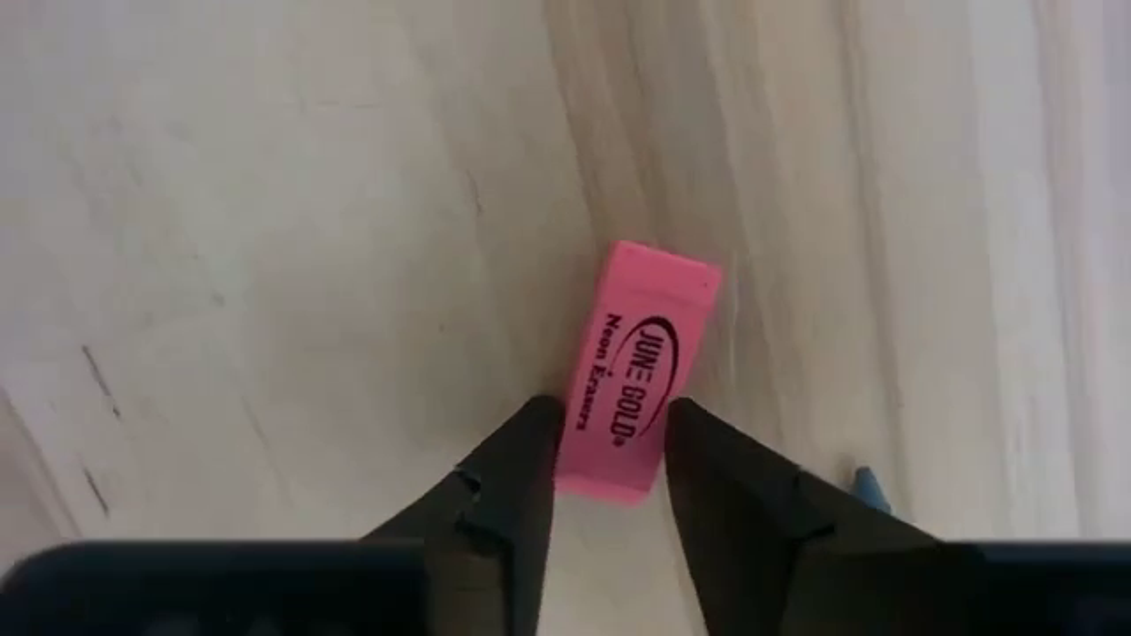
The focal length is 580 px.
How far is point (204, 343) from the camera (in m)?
0.088
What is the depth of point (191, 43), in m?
0.077
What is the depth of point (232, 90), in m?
0.079
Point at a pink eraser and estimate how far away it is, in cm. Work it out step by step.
Position in the image: (637, 398)
Endpoints: (597, 497), (667, 253)
Span in the image = √((667 - 597)² + (497 - 253)²) = 254 px
Physical span ≈ 4.0 cm
Distance = focal length × physical span / span in the image = 580 × 4.0 / 254 = 9.1 cm
